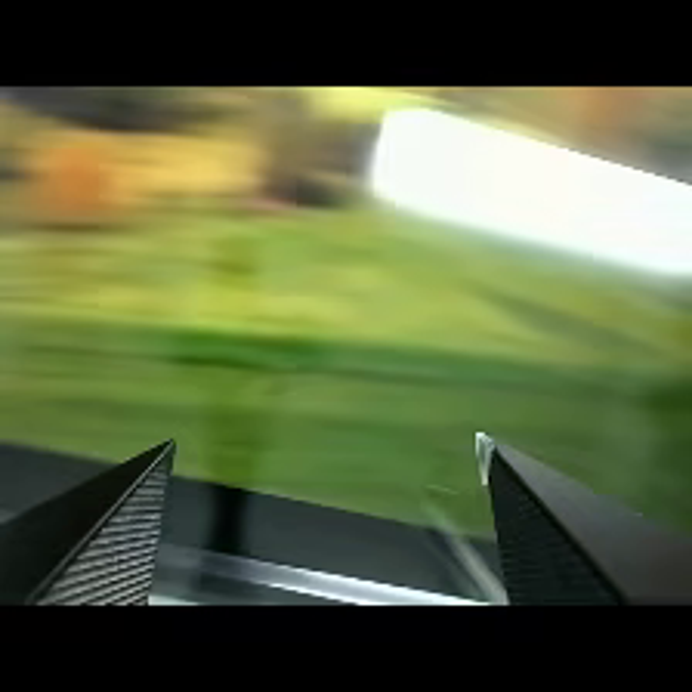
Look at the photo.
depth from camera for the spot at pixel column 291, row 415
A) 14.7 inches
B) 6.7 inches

A)

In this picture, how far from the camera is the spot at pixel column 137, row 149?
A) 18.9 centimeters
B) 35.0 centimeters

B)

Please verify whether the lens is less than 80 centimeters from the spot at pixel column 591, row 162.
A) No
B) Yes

B)

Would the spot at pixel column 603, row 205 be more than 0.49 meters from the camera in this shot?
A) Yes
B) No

B)

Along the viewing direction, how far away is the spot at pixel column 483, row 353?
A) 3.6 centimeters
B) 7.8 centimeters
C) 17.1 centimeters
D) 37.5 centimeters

D)

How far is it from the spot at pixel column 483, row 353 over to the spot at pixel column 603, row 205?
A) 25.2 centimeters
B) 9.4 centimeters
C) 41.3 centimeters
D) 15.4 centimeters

B)

